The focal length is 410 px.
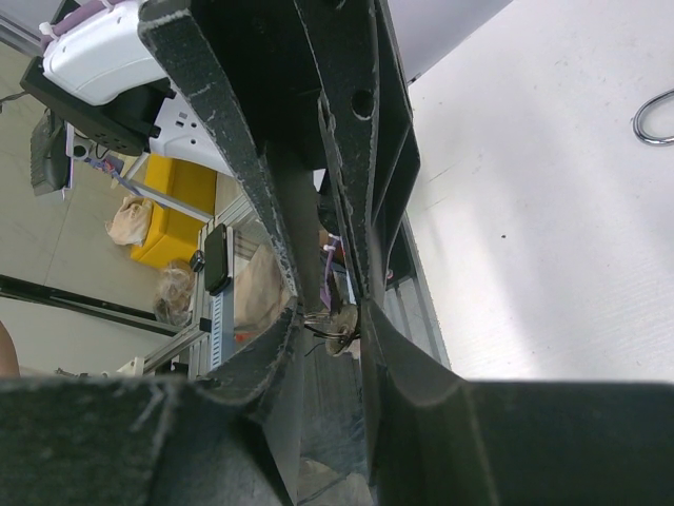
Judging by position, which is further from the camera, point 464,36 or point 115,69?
point 464,36

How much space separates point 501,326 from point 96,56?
44.6 centimetres

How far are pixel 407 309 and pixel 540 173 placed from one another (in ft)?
0.746

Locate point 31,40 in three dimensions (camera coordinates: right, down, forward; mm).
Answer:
(-457, -320, 604)

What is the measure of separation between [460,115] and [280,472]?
1.953ft

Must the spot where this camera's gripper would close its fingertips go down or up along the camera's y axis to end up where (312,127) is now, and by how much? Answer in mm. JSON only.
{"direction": "up", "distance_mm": 70}

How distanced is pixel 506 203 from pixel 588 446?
493 millimetres

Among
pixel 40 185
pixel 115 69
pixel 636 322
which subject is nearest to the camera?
pixel 115 69

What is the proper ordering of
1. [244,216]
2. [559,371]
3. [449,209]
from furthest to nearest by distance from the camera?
[244,216] > [449,209] > [559,371]

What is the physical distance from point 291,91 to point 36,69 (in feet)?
1.098

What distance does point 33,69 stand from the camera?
0.353 m

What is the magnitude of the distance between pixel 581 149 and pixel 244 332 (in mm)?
843

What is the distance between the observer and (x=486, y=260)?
477 mm

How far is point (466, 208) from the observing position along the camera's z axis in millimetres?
521

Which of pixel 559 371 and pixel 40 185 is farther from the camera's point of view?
pixel 40 185

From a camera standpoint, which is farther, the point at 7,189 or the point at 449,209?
the point at 7,189

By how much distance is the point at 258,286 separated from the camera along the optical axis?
1069mm

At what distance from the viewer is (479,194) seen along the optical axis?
51.4 centimetres

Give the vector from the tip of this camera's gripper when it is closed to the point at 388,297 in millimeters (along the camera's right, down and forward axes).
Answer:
(69, 39, 411)

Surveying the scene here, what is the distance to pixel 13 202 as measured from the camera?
7.602ft

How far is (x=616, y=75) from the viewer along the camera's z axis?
1.457ft

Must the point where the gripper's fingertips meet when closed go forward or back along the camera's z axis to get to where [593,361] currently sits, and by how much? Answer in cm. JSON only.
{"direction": "forward", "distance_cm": 21.9}

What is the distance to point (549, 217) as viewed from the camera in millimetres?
442

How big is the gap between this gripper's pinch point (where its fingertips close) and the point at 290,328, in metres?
0.042

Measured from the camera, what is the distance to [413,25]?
686mm

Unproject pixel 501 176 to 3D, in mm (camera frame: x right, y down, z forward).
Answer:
(200, -97, 500)

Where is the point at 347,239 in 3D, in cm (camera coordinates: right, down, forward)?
(0.3, -0.6, 15.0)
